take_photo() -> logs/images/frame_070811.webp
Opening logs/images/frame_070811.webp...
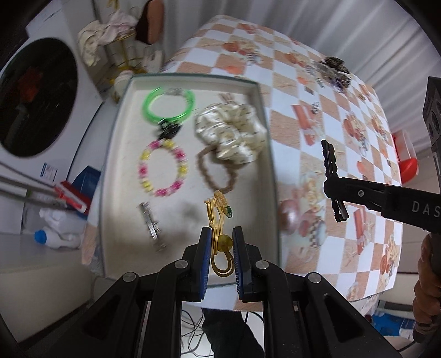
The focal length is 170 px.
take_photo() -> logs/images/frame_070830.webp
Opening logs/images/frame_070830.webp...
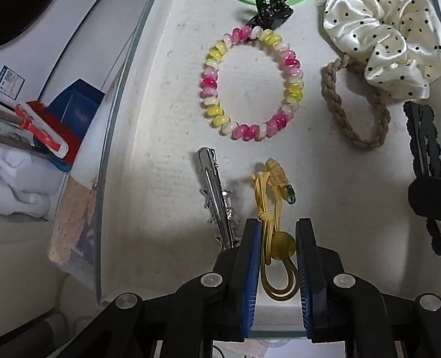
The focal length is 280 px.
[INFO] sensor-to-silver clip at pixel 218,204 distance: 6 inches
